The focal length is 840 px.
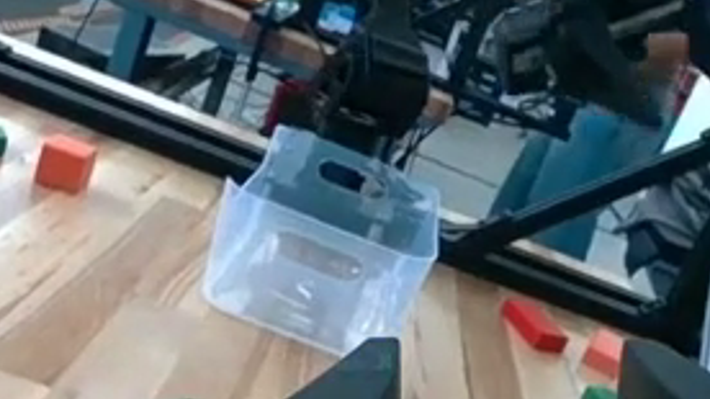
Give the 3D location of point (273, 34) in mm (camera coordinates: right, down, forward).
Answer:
(-161, -337, 1760)

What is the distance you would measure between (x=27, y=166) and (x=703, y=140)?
1.825 ft

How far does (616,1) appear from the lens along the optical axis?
52.0 cm

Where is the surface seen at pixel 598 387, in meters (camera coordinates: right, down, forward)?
(0.181, 0.139, 0.598)

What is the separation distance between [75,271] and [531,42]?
1.026ft

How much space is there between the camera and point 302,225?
50.4 centimetres

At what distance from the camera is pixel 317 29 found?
1843mm

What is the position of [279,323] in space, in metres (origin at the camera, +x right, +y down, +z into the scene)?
(-0.046, 0.078, 0.530)

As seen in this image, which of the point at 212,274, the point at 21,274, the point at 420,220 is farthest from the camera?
the point at 420,220

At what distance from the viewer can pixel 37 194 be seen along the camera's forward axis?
1.960 ft

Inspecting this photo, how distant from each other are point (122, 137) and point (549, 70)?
0.405 metres

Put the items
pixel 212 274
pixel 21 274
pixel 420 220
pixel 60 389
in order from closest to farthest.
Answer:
pixel 60 389
pixel 21 274
pixel 212 274
pixel 420 220

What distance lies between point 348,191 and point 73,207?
0.709 feet

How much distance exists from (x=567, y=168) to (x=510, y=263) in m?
1.202

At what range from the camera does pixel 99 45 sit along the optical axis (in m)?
2.542

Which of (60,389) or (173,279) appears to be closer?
(60,389)

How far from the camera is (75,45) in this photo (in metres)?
2.529

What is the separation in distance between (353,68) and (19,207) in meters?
0.289

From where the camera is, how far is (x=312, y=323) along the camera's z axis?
52.6 centimetres

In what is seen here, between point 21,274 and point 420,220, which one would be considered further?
point 420,220

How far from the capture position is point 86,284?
1.657 ft

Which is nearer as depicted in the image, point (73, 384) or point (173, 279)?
point (73, 384)

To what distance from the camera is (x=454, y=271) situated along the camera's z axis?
758 millimetres
